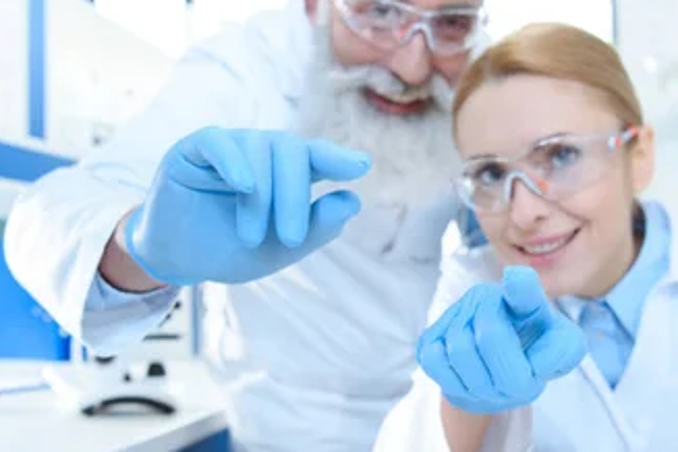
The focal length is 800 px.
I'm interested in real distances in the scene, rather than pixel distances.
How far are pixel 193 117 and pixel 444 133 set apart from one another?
44cm

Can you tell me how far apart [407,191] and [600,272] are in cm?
44

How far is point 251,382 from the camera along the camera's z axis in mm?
1535

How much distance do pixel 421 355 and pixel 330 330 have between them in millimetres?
833

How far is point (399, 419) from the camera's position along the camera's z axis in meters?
1.06

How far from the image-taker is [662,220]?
1.20m

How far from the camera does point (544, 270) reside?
3.54ft

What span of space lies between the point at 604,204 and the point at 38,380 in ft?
4.58

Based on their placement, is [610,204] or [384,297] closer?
[610,204]

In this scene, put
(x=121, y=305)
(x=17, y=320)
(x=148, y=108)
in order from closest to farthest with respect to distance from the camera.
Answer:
(x=121, y=305), (x=148, y=108), (x=17, y=320)

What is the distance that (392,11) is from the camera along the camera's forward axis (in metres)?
1.30

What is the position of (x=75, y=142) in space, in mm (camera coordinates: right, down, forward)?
(-800, -255, 2601)

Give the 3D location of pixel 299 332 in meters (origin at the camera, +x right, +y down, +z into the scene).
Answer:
(-0.07, 0.20, 1.54)

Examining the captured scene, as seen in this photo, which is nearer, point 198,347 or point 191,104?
point 191,104

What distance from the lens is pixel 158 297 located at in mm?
1089

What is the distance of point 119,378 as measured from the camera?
1.61m

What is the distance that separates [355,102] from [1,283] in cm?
133

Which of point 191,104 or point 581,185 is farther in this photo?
point 191,104

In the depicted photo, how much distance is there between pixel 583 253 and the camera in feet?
3.55

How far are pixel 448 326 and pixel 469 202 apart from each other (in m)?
0.46

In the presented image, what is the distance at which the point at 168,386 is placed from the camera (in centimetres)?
175

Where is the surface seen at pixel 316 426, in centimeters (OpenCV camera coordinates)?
(-4, 38, 151)

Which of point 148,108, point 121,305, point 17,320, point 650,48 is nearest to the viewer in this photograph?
point 121,305
